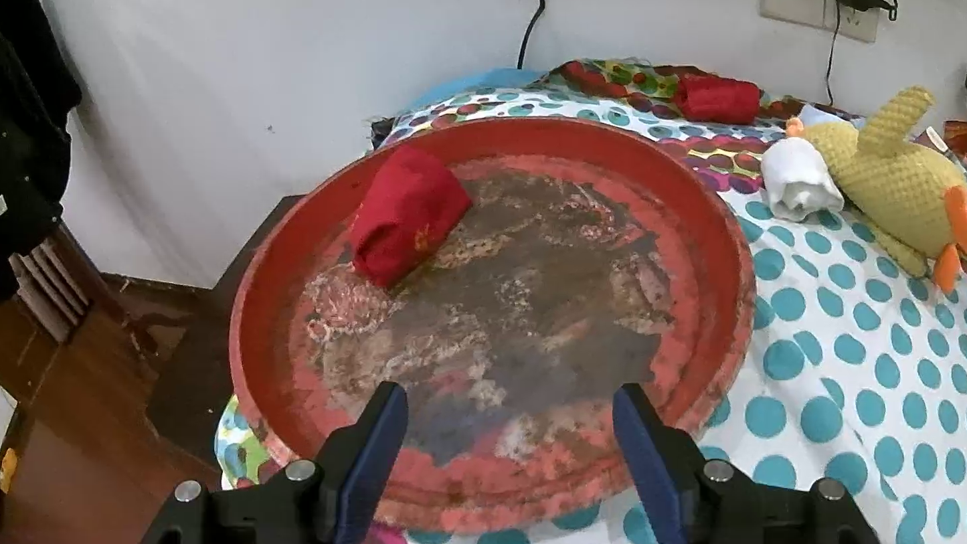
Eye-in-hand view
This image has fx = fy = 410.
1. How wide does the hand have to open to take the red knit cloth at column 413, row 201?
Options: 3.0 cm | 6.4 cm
6.4 cm
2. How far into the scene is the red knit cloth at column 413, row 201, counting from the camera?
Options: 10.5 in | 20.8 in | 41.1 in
10.5 in
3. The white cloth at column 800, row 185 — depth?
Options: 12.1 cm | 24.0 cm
24.0 cm
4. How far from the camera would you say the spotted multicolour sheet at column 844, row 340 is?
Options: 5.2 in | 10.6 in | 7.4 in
7.4 in
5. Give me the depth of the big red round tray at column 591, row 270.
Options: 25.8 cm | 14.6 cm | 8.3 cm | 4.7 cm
25.8 cm
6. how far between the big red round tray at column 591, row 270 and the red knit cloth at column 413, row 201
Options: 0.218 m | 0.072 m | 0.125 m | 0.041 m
0.125 m
